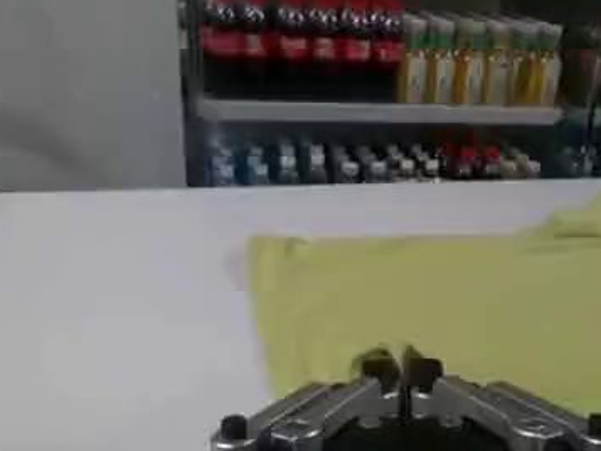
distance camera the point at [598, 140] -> 130.9 centimeters.
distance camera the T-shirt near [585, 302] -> 36.5 centimeters.
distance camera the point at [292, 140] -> 145.0 centimeters.
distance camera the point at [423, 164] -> 138.7 centimeters.
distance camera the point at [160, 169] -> 183.9 centimeters.
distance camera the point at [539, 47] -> 131.4 centimeters.
